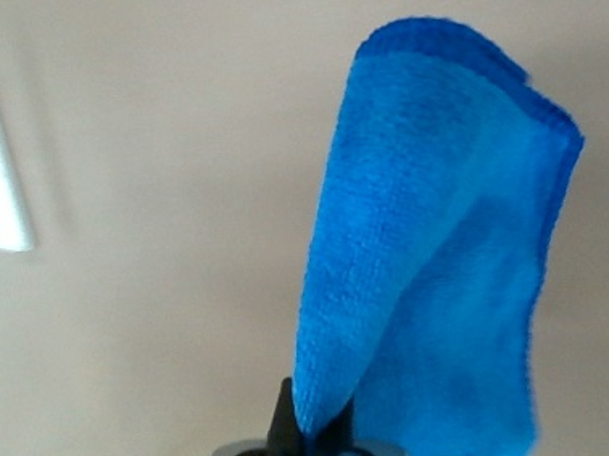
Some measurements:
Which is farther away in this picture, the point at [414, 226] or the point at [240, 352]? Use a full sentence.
Ranking the point at [414, 226] and the point at [240, 352] by depth, the farther comes out as the point at [240, 352].
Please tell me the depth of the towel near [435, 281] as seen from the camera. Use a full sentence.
Looking through the camera, the towel near [435, 281] is about 6.2 inches away.
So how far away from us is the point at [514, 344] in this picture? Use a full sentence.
The depth at the point at [514, 344] is 6.7 inches.
